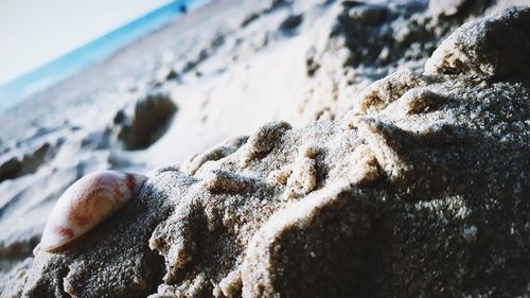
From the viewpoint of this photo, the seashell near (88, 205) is 12.0 cm away.
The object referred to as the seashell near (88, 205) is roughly 2.8 cm long.
